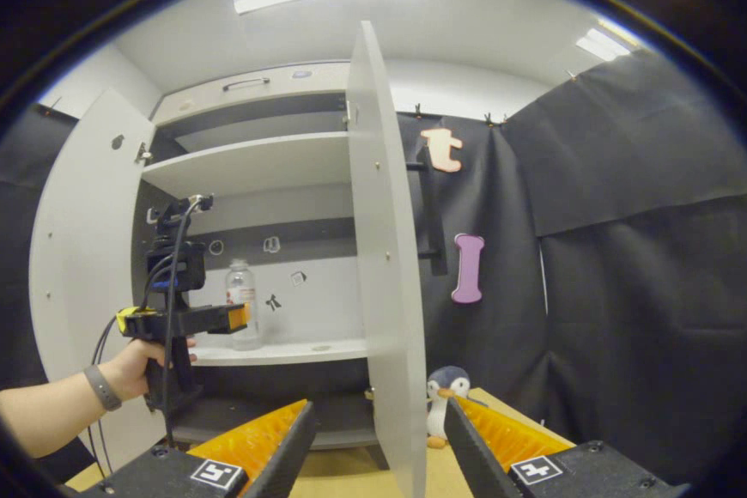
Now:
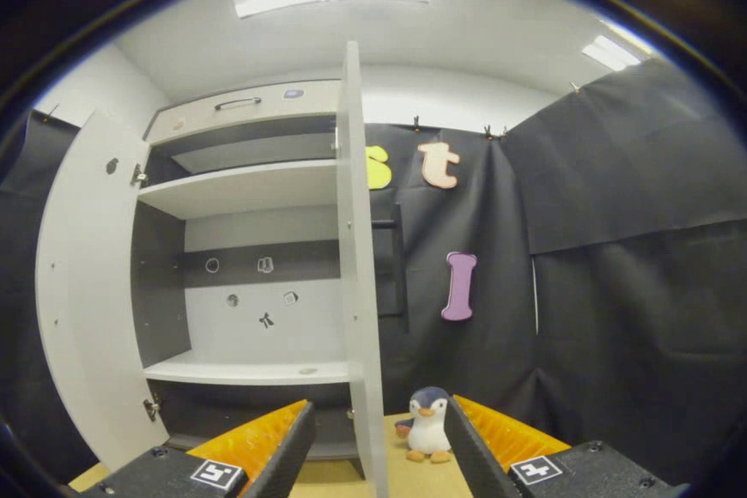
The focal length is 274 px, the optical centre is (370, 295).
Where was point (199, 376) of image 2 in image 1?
[203, 358]
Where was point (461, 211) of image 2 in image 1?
[466, 194]
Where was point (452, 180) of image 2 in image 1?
[456, 164]
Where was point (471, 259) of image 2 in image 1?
[479, 241]
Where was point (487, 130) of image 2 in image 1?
[487, 118]
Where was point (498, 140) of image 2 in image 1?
[499, 127]
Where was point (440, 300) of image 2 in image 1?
[449, 282]
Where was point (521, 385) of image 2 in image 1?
[533, 369]
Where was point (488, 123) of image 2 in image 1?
[488, 111]
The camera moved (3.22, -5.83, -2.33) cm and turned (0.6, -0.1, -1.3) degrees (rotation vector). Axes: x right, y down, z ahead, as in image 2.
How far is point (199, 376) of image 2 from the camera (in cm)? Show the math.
In image 1: (203, 358)
Lens distortion: too large to triangulate
Depth ≈ 48.8 cm
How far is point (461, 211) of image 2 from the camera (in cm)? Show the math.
In image 1: (466, 194)
Lens distortion: too large to triangulate
Depth ≈ 102.5 cm
